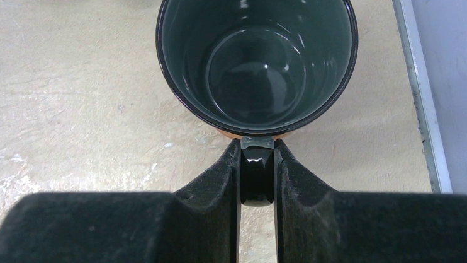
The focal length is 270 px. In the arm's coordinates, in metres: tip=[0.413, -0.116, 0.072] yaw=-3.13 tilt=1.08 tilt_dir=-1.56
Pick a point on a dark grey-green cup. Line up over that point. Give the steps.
Dark grey-green cup: pixel (255, 48)
Going straight down, the gripper lands at: (257, 144)
Error right in the image ≈ -0.002 m
Error up in the image ≈ 0.065 m
Image right, in the arm's axes = (cos(yaw), sin(yaw)) = (cos(-3.13), sin(-3.13)) = (-1.000, -0.012)
Image up, in the arm's axes = (-sin(yaw), cos(yaw)) = (0.012, -1.000)
Move = error right × image right + error up × image up = -0.002 × (-1.000, -0.012) + 0.065 × (0.012, -1.000) = (0.003, -0.065) m
Goal = tip + move = (0.413, -0.116) + (0.003, -0.065) = (0.416, -0.181) m
Distance to move = √(0.003² + (-0.065)²) = 0.065 m
Lined up to begin with (within 0.02 m)? 0.065 ≥ 0.02, so no
